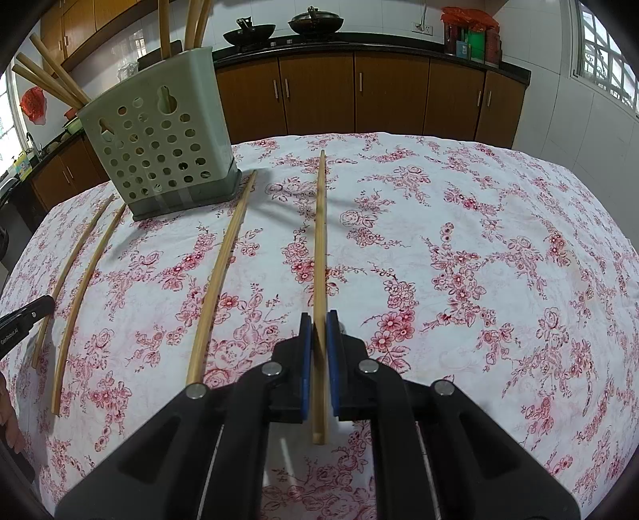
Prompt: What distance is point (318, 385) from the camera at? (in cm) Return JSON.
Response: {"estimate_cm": 10.8}

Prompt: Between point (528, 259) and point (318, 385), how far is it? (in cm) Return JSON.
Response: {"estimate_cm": 18.7}

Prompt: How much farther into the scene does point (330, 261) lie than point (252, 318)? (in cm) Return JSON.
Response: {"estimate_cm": 2.5}

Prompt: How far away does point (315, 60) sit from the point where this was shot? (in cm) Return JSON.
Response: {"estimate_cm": 90.9}

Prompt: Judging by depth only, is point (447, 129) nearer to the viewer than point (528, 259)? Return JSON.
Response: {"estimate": false}

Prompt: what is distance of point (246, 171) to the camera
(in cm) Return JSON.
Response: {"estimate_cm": 24.6}

